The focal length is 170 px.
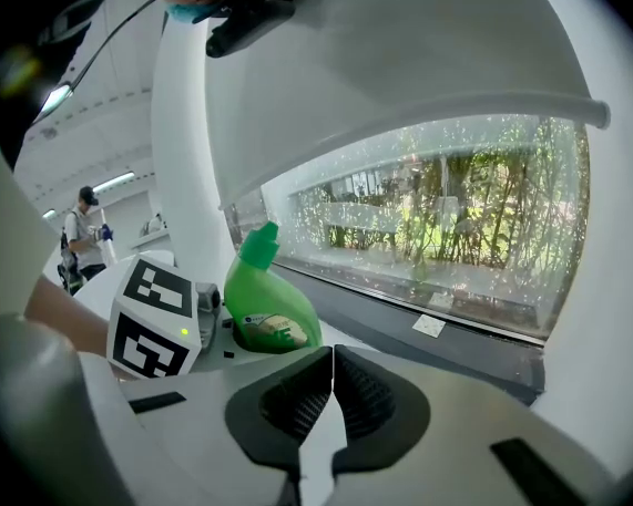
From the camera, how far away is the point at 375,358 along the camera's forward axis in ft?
0.26

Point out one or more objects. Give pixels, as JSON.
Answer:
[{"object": "window", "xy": [439, 231]}, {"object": "person", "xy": [84, 239]}]

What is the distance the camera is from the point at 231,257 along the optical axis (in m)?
0.67

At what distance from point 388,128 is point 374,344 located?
0.31 meters

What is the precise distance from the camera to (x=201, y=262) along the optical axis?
61.0cm

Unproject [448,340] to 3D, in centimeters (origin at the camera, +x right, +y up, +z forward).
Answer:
(19.8, -13.2, 19.0)

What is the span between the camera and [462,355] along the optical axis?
162 millimetres

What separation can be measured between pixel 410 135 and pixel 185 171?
70.9cm

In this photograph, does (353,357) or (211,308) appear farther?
(211,308)

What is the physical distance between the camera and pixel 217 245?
0.63 meters

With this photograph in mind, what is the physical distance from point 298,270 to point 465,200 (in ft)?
1.56

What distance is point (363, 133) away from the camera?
147 millimetres

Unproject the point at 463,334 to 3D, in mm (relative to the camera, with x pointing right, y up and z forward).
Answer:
(224, -125, 184)

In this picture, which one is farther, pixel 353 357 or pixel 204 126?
pixel 204 126

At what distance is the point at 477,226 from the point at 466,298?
0.442ft

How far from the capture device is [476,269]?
0.23m

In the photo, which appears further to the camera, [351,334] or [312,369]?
[351,334]

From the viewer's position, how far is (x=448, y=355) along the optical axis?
17.4cm
